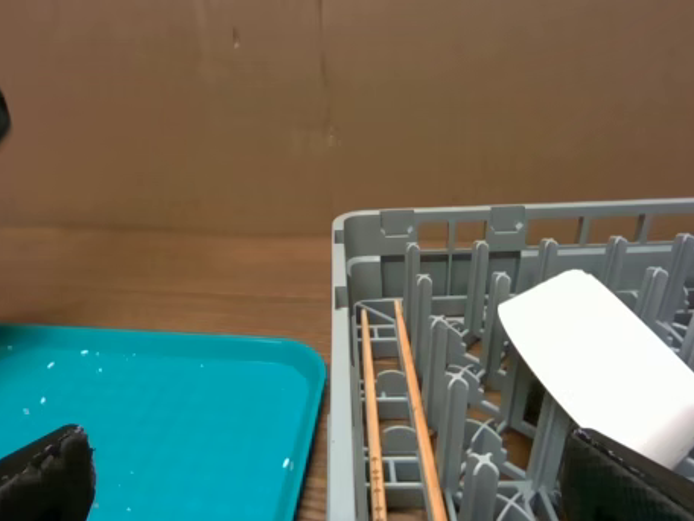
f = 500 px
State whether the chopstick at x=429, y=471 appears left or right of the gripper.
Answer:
Right.
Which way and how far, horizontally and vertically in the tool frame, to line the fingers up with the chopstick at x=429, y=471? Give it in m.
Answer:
0.054 metres right, 0.133 metres down.
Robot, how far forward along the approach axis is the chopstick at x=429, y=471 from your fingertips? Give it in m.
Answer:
0.122 metres.
